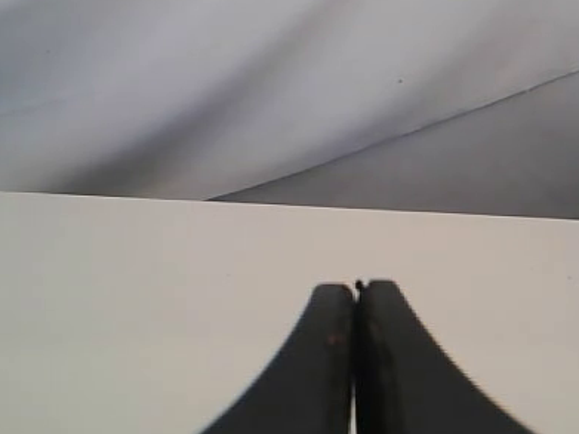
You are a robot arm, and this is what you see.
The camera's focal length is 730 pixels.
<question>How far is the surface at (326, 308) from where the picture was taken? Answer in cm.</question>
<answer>approx. 10.6 centimetres</answer>
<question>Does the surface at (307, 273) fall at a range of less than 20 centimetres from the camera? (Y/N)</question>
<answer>N</answer>
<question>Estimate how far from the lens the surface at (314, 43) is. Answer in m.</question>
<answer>approx. 0.905 metres</answer>
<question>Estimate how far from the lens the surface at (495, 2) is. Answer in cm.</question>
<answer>approx. 89.0 centimetres</answer>
